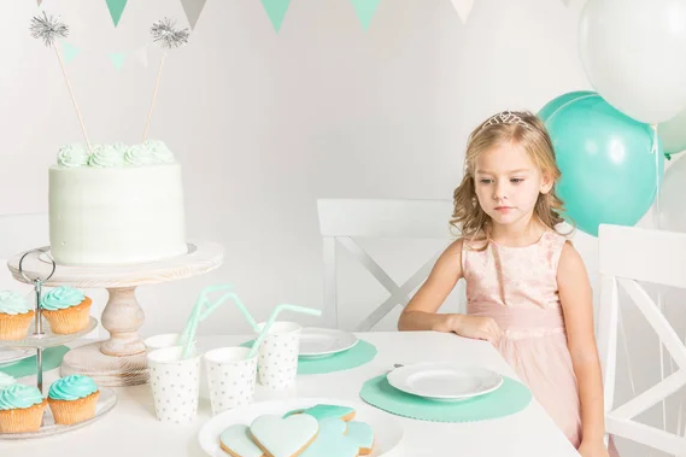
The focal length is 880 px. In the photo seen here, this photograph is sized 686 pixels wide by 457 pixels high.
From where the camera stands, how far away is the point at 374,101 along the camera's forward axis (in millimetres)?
2815

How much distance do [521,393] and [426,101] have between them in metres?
1.65

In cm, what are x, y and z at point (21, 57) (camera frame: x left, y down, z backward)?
(101, -54, -276)

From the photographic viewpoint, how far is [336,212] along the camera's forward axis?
7.54 feet

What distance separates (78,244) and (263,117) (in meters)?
1.52

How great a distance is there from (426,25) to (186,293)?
118 centimetres

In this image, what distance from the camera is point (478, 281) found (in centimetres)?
195

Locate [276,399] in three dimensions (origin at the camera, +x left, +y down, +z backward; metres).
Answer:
(0.10, 0.25, -1.28)

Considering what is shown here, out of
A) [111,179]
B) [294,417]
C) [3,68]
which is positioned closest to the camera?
[294,417]

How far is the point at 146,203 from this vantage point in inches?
54.1

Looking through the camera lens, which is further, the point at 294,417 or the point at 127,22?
the point at 127,22

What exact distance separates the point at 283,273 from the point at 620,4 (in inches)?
58.7

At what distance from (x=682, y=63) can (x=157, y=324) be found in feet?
6.16

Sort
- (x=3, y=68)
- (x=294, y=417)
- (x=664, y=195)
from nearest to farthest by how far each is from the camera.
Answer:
(x=294, y=417) → (x=664, y=195) → (x=3, y=68)

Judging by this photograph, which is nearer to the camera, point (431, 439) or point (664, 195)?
point (431, 439)

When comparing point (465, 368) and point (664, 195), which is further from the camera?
point (664, 195)

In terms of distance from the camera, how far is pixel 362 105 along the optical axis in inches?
111

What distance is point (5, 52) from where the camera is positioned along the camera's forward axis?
2754 mm

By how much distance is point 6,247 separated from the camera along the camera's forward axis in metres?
2.18

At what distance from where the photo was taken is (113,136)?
282 centimetres

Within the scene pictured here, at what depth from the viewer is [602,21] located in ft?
6.00

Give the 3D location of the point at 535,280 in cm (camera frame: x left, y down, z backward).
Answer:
(-41, 11, -187)

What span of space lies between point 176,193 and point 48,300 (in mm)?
259
